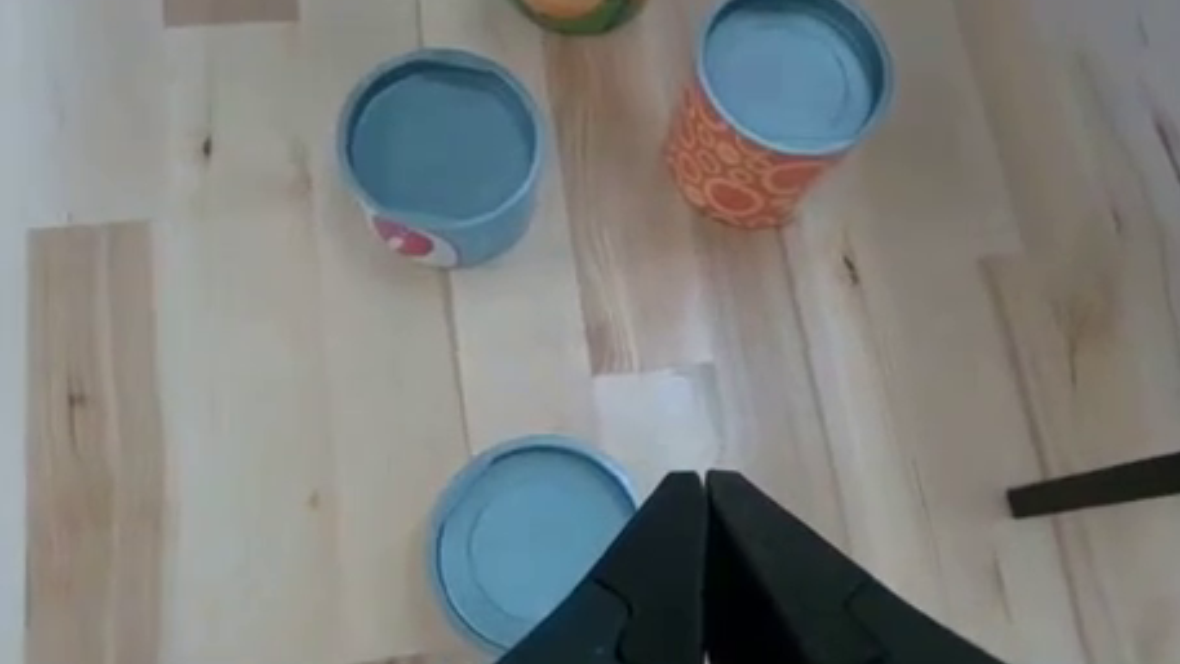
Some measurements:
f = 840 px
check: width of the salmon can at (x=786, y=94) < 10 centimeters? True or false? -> true
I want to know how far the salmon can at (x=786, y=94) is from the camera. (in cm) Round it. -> 27 centimeters
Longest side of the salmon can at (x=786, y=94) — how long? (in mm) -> 84 millimeters
